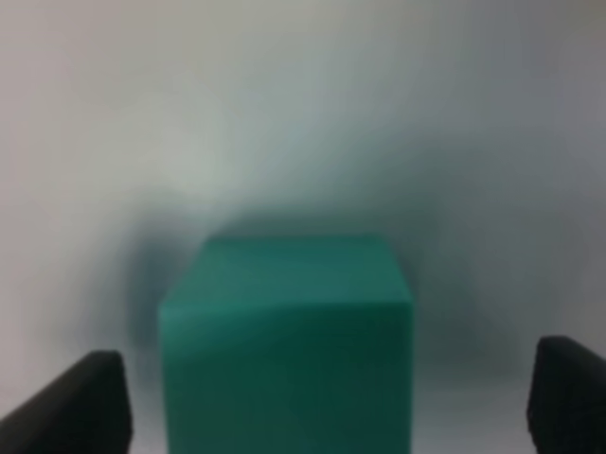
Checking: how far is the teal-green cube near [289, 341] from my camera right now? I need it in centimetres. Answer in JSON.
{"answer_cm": 10.0}
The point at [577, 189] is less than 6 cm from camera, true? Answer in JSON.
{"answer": false}
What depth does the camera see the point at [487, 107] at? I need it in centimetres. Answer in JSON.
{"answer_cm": 13.2}
